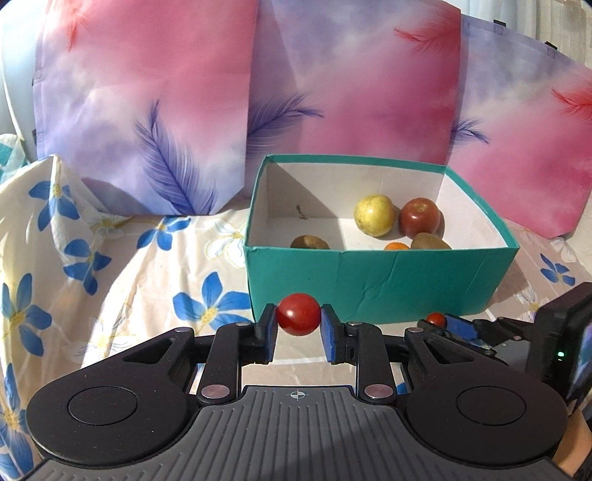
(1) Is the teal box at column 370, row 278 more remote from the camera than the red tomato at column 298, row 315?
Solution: Yes.
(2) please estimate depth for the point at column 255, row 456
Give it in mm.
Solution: Roughly 41 mm from the viewpoint.
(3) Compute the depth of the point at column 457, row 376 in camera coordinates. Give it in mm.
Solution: Maybe 60 mm.
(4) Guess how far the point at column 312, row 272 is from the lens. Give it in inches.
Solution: Estimated at 9.1 in.
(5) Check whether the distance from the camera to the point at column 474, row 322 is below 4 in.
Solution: No.
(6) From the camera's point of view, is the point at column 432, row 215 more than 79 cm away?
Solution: No.
